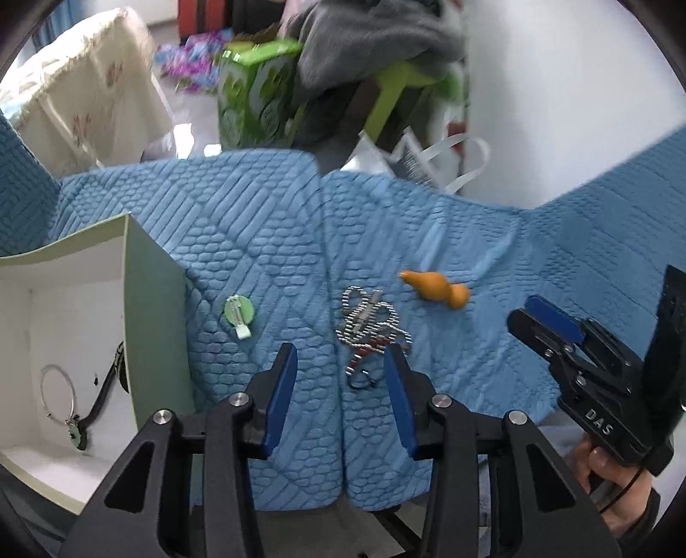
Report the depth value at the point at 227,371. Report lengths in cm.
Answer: 19.2 cm.
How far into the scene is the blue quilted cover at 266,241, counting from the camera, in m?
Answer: 0.228 m.
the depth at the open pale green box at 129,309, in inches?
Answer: 3.7 in.
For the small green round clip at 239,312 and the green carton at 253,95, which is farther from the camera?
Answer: The green carton.
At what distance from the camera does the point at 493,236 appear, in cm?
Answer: 33.3 cm.
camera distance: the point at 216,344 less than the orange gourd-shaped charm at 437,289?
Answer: Yep.
